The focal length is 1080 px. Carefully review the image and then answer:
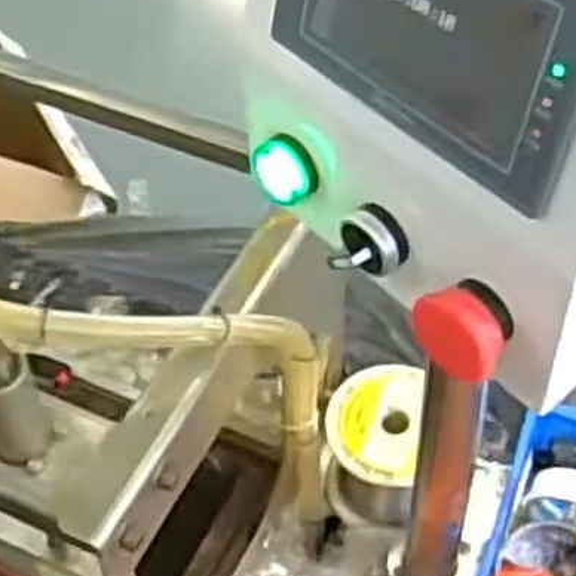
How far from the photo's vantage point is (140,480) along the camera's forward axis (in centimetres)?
55.1

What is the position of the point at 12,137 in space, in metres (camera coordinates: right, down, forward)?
(-0.395, -0.219, 1.582)

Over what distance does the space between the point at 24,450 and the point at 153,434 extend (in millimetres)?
63

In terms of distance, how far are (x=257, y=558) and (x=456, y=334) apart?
42.7 cm

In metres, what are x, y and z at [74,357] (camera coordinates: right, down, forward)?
(-0.155, 0.049, 0.814)

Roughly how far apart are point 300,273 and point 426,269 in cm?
32.3

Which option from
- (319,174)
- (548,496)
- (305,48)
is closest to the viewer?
(305,48)

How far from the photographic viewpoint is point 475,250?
1.377 ft

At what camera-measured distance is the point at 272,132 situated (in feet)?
1.544

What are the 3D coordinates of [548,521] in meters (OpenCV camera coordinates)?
(0.184, 0.164, 0.762)

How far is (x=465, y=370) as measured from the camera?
40.8 centimetres

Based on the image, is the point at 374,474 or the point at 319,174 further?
the point at 374,474

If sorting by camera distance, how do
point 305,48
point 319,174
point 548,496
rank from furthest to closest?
point 548,496 > point 319,174 > point 305,48

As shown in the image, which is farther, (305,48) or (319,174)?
(319,174)

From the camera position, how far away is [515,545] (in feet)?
2.541

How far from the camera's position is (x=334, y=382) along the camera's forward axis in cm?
82.2

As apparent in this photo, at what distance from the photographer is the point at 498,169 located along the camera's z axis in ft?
1.189

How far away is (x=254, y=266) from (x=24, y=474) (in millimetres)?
173

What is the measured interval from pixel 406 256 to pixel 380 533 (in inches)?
16.80

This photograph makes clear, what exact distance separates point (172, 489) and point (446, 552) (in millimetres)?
249

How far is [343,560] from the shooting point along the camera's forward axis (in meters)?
0.817

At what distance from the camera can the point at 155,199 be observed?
1977mm
